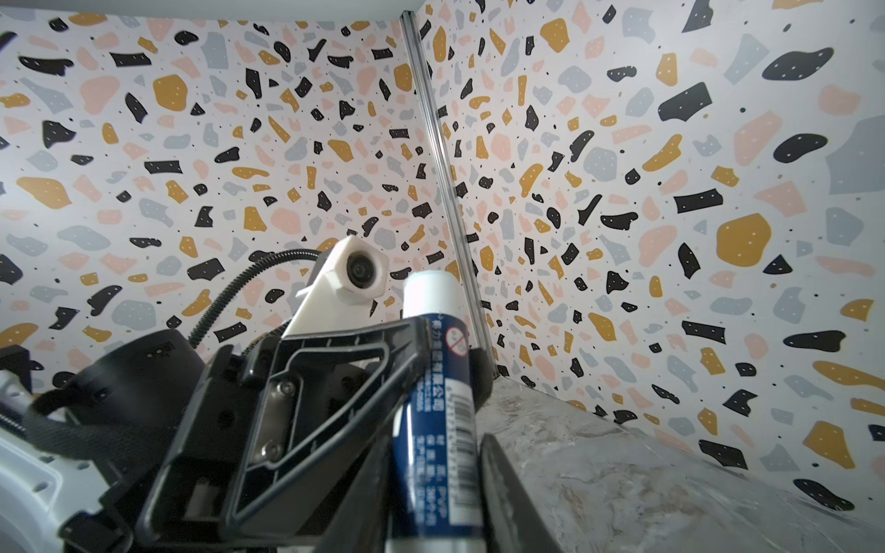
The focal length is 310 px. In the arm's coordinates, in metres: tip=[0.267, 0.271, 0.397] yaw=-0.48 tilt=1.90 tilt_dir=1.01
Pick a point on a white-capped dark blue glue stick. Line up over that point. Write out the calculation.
White-capped dark blue glue stick: at (436, 407)
Where the gripper would land: (431, 451)
Offset right in the image ≈ 0.005 m
Offset up in the image ≈ -0.008 m, after correcting for the viewing angle (in raw pixels, the point is above the landing spot)
Image right, in the arm's axes = (cos(yaw), sin(yaw)) = (cos(-0.48), sin(-0.48)) = (0.887, -0.462)
Image up, in the arm's axes = (-sin(yaw), cos(yaw)) = (0.462, 0.887)
Move = offset right * image right + offset up * image up = 0.005 * (0.887, -0.462) + (-0.008) * (0.462, 0.887) = (0.001, -0.009) m
Goal = tip + move = (0.267, 0.271) + (0.001, -0.009) = (0.268, 0.262) m
Length of the move = sqrt(0.001^2 + (-0.009)^2) = 0.009 m
Lined up to begin with (within 0.02 m)? 0.009 < 0.02, so yes
